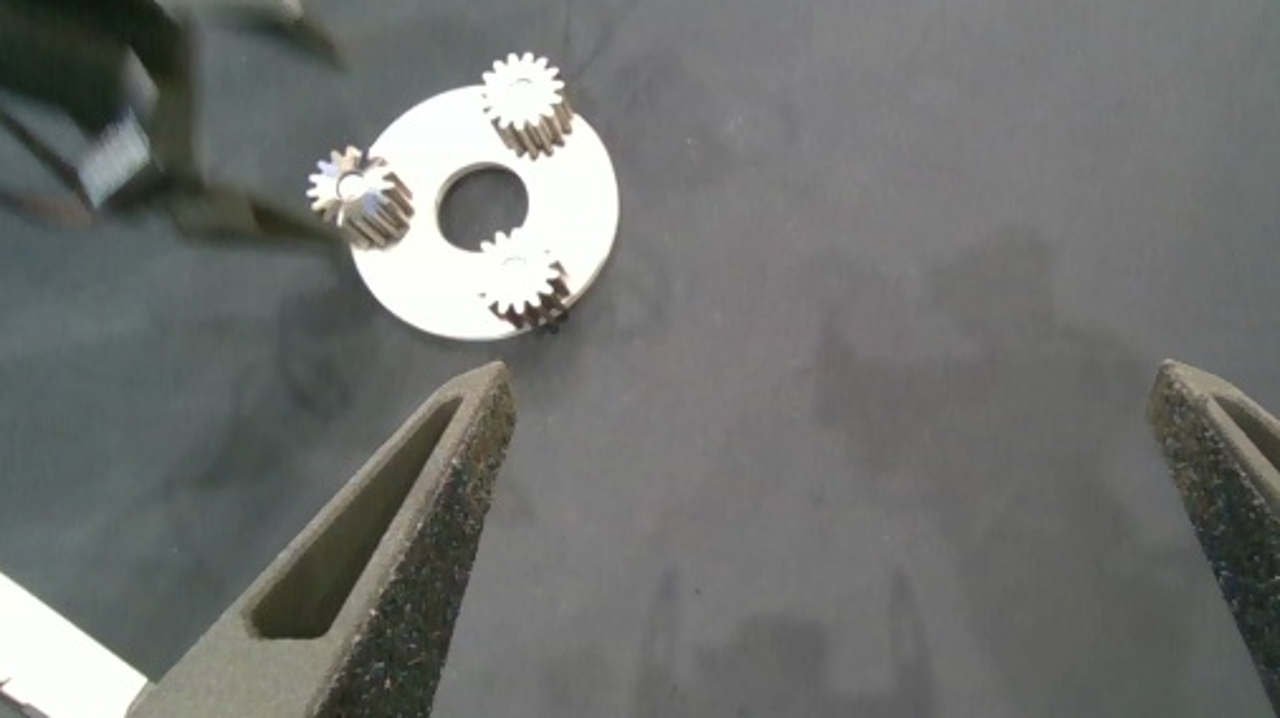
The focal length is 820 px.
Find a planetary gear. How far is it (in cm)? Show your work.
Position in the image: (527, 289)
Opposite edges: (524, 238), (524, 324)
Span in the image = 324 - 238 = 86 px
Physical span ≈ 4.4 cm
Depth = focal length * physical span / span in the image = 820 * 4.4 / 86 = 42.0 cm
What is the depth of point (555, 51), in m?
0.440
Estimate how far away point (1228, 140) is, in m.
0.417
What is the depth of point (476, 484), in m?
0.111
